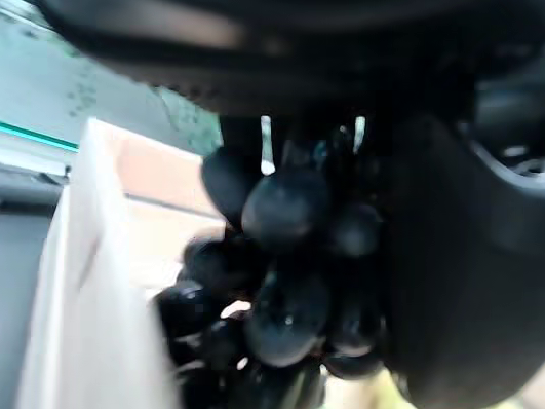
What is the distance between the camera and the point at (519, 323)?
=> approx. 56 mm
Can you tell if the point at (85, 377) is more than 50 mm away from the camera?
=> yes
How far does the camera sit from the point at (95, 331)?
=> approx. 112 mm
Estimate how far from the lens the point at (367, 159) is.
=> approx. 73 mm
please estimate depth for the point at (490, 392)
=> approx. 67 mm
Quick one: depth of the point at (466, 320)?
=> approx. 58 mm
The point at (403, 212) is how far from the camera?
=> approx. 62 mm
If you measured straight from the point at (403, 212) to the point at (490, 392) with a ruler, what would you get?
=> approx. 50 mm
